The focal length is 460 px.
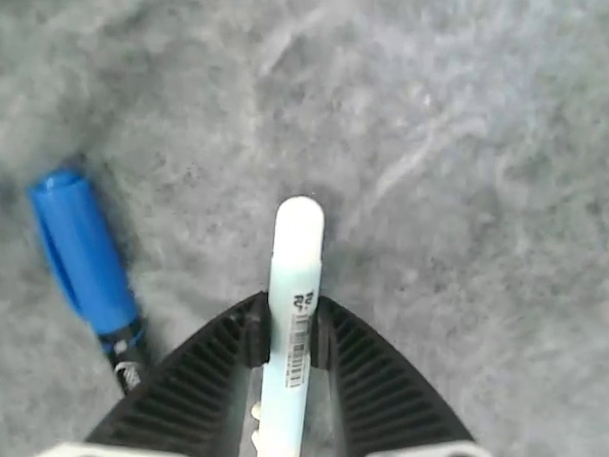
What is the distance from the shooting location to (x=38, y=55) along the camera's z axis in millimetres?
115

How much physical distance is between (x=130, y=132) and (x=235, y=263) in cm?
4.4

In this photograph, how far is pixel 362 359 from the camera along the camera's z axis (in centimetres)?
10.4

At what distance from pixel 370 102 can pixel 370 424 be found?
0.073 metres

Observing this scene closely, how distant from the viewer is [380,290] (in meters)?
0.133

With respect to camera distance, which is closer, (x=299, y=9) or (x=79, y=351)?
(x=299, y=9)

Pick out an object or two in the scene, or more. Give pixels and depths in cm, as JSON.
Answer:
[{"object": "pale pen", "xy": [293, 275], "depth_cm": 12.0}]

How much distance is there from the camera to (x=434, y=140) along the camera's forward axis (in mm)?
116

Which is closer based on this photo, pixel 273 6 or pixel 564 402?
pixel 273 6

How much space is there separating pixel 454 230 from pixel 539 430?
0.079 metres

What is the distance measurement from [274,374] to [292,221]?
0.043 meters

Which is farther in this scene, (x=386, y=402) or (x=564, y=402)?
(x=564, y=402)

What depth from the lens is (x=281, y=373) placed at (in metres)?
0.126

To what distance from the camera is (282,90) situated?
11.4 centimetres

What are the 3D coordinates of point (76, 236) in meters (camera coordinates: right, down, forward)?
(-0.059, 0.002, 0.122)

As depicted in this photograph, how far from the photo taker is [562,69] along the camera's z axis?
0.352ft

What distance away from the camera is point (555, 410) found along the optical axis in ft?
0.478

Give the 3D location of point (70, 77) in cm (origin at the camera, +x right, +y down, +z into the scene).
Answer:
(-5.7, -3.7, 11.6)
